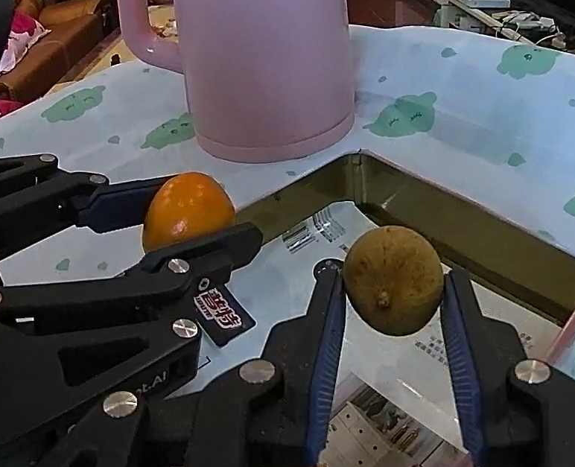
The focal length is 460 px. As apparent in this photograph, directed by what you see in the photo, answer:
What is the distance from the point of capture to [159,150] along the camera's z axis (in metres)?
0.371

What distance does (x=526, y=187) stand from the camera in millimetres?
278

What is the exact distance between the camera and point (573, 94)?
0.925ft

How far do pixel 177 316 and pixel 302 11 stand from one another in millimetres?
232

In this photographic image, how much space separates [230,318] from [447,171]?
18.3cm

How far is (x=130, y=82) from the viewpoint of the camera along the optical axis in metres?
0.434

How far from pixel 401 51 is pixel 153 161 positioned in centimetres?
23.4

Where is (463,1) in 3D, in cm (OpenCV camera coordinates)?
(81.6, -111.3, 186.9)

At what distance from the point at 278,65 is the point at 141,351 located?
237 mm

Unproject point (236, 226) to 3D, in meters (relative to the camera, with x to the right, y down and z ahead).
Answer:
(-0.019, -0.002, 0.174)

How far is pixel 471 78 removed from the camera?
1.085 feet

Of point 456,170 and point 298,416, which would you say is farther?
point 456,170

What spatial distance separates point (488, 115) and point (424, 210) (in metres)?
0.144

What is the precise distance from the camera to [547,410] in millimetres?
63

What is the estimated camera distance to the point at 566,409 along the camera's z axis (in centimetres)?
6.2

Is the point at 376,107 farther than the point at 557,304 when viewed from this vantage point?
Yes

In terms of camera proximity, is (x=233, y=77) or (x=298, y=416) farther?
(x=233, y=77)

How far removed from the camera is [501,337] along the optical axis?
0.087 m

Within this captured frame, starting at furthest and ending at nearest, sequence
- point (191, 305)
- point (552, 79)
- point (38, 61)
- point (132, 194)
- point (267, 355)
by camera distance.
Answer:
1. point (38, 61)
2. point (552, 79)
3. point (132, 194)
4. point (191, 305)
5. point (267, 355)

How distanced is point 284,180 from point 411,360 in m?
0.164

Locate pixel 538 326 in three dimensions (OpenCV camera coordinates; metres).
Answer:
(0.115, 0.048, 0.190)

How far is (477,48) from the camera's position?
1.107 ft

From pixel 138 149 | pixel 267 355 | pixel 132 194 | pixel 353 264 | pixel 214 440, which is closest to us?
pixel 214 440
